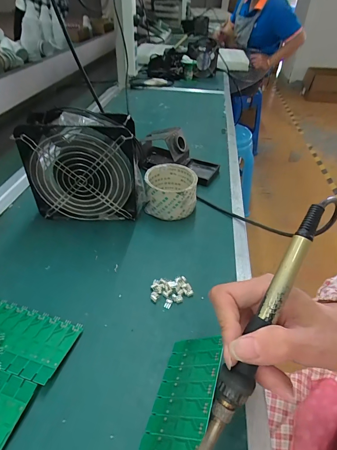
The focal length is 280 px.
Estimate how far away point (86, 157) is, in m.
0.385
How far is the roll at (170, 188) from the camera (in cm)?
46.5
